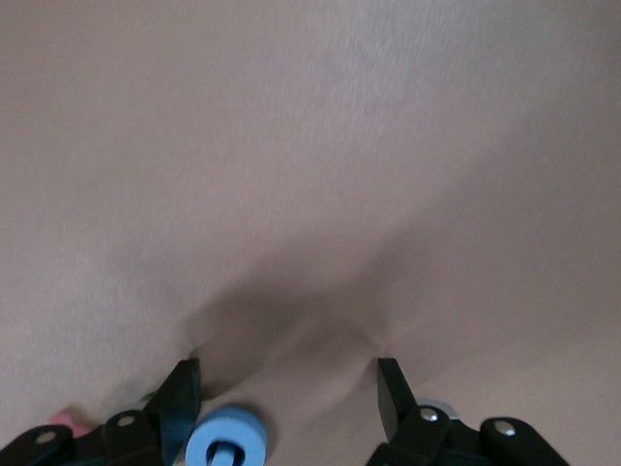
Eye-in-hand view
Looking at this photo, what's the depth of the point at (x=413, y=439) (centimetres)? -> About 9.6 centimetres.
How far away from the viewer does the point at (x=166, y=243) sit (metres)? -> The depth is 0.146 metres.
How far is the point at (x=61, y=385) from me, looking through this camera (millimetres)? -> I'd estimate 153 millimetres.
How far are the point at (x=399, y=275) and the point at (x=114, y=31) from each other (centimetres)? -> Roughly 14.0 centimetres.
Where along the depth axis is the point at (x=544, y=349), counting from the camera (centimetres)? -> The camera is 15.3 centimetres from the point at (x=544, y=349).
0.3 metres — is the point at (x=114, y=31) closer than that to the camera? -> Yes.
